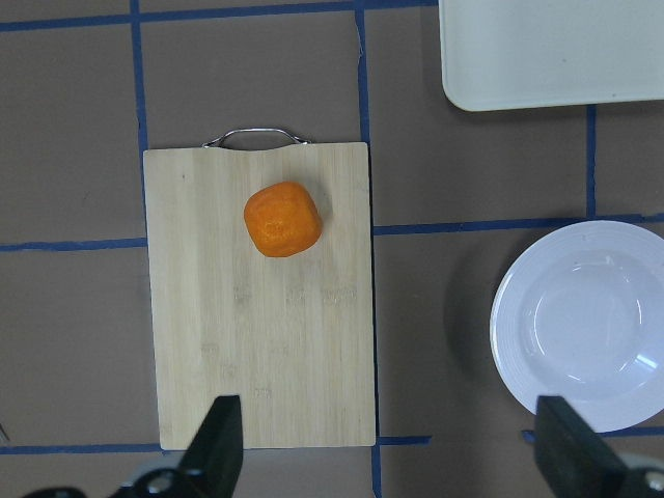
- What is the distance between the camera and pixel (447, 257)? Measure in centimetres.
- 53.0cm.
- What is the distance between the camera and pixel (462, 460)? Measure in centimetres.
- 54.8cm.
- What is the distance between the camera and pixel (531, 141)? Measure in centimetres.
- 51.6cm.
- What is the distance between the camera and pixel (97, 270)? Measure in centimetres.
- 54.3cm.
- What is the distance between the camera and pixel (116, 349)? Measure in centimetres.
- 55.0cm.
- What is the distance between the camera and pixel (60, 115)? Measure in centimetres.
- 53.0cm.
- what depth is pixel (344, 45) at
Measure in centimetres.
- 51.4cm.
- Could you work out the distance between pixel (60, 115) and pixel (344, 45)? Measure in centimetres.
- 32.3cm.
